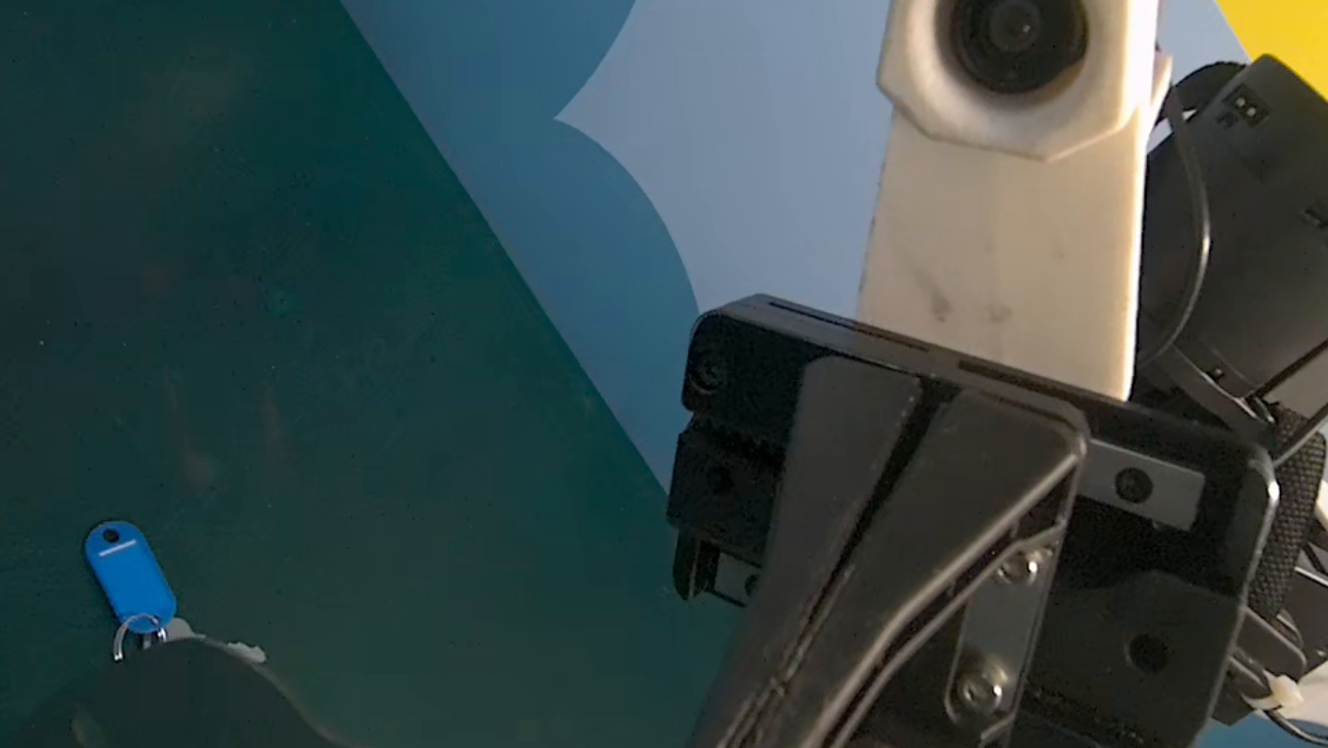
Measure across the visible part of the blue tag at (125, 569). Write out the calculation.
True span ≈ 5.0 cm
Endpoints: (102, 523), (159, 634)
Span in pixels = √((159 - 102)² + (634 - 523)²) = 125 px
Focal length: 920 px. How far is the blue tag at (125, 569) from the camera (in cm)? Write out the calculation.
Depth = focal length · true span / span in pixels = 920 · 5.0 / 125 = 36.8 cm
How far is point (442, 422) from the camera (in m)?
0.569
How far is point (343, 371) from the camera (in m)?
0.528
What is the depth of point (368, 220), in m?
0.613
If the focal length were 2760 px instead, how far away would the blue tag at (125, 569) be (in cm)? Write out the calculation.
Depth = focal length · true span / span in pixels = 2760 · 5.0 / 125 = 110.4 cm
